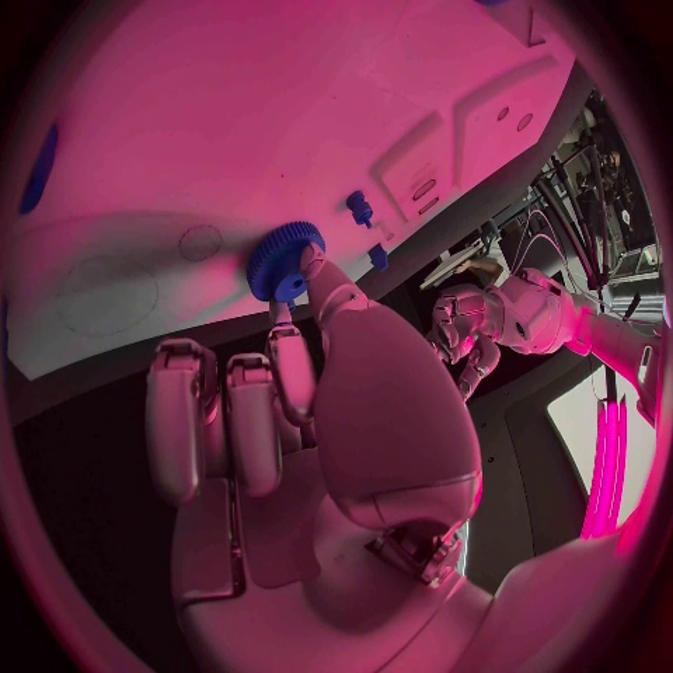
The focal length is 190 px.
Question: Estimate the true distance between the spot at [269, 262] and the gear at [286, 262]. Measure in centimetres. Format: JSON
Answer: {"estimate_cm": 1.1}

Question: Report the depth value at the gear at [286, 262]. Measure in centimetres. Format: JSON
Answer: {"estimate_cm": 11.9}

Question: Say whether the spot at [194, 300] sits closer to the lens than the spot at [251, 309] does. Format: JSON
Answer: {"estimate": true}

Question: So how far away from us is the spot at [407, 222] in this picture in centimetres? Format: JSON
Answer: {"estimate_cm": 19.8}

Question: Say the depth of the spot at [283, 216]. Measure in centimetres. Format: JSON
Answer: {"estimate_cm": 10.4}

